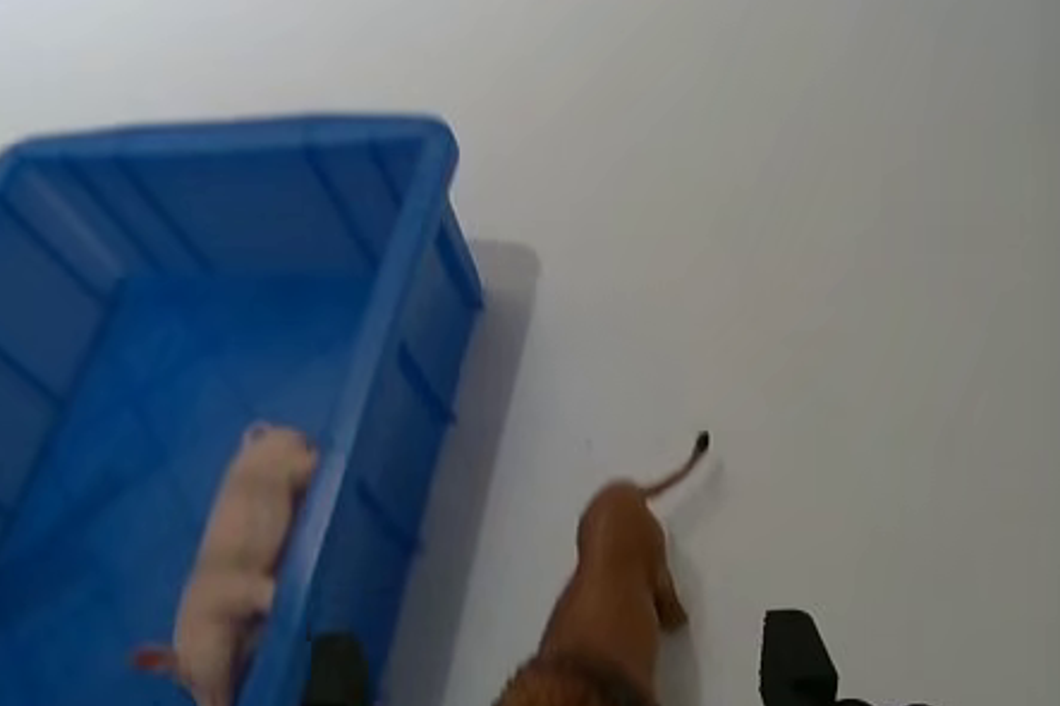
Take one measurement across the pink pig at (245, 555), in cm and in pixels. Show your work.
Actual size ~ 7.9 cm
Edge pixels: (182, 683), (305, 437)
Size in the image = sqrt((305 - 182)**2 + (683 - 437)**2) = 275 px
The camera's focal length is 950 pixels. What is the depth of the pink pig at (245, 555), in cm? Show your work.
Depth = focal length * actual size / size in the image = 950 * 7.9 / 275 = 27.3 cm
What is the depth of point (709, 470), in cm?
29.5
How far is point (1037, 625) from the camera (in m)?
0.250
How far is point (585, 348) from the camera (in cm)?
32.9
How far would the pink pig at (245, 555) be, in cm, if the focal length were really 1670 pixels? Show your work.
Depth = focal length * actual size / size in the image = 1670 * 7.9 / 275 = 48.0 cm
